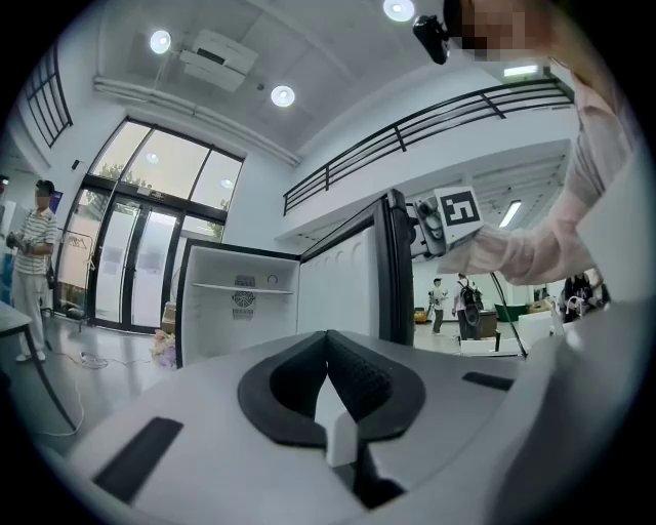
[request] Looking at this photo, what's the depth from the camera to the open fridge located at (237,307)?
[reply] 0.64 meters.
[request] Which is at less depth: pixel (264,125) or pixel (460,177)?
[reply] Pixel (460,177).
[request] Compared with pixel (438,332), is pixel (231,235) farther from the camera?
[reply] No.
